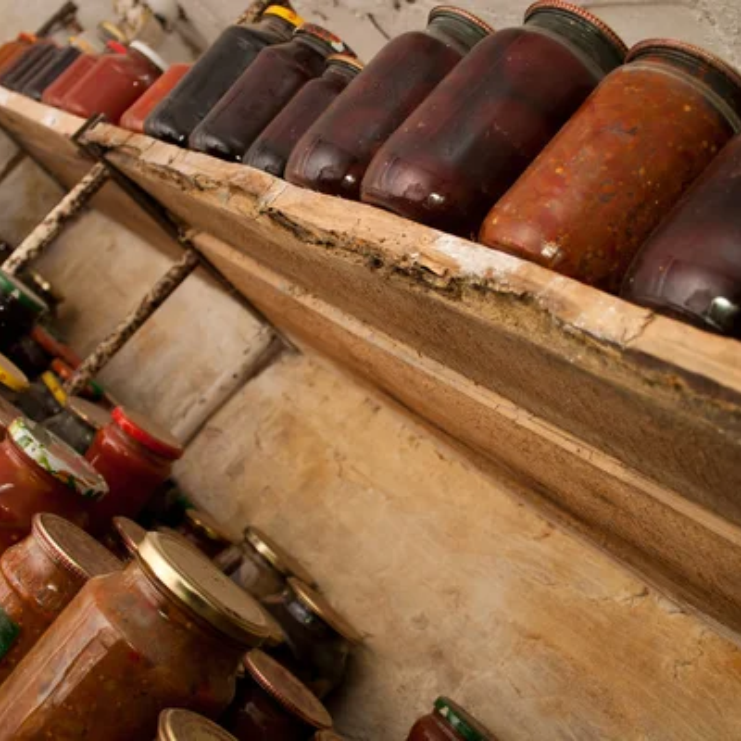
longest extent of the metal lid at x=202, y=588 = 3.5 inches
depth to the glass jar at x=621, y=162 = 18.9 inches
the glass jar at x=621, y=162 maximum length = 5.3 inches
